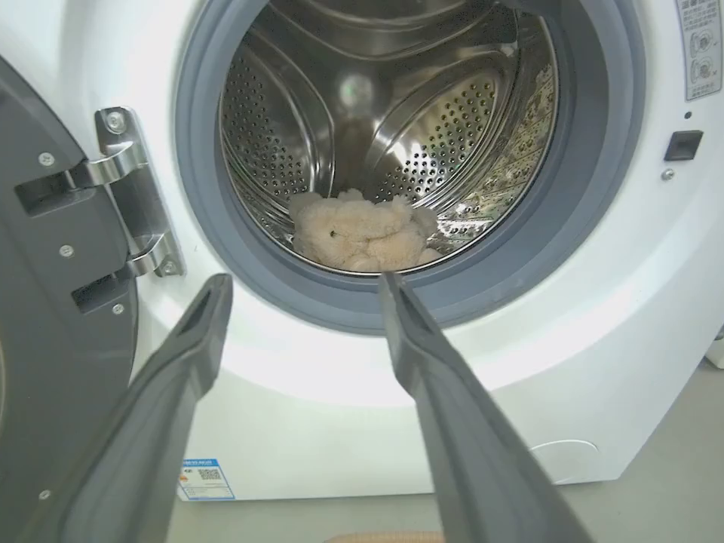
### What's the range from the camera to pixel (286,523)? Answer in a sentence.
The distance from the camera to pixel (286,523) is 50 cm.

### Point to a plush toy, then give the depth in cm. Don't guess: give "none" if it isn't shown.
(362,233), 50 cm

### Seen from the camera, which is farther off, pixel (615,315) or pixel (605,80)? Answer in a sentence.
Of pixel (615,315) and pixel (605,80), the more distant from the viewpoint is pixel (615,315).

